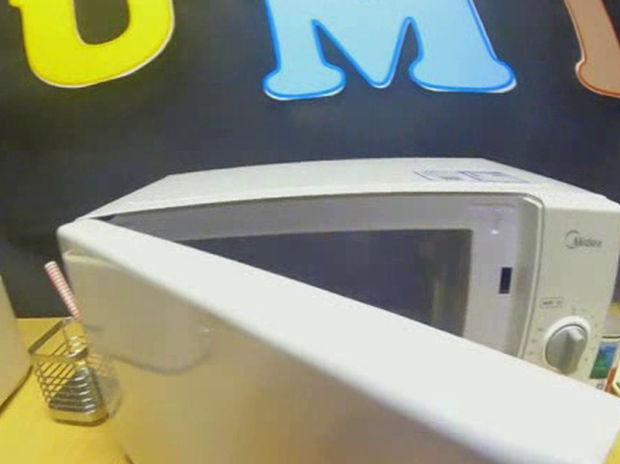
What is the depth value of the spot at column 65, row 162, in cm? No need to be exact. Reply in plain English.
The depth of the spot at column 65, row 162 is 70 cm.
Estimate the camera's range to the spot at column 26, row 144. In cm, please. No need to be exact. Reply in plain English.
The camera sees the spot at column 26, row 144 at a depth of 69 cm.
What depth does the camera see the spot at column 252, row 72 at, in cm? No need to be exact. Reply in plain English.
The distance from the camera to the spot at column 252, row 72 is 65 cm.
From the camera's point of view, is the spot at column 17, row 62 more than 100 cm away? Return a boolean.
false
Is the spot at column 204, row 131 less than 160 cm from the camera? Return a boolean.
true
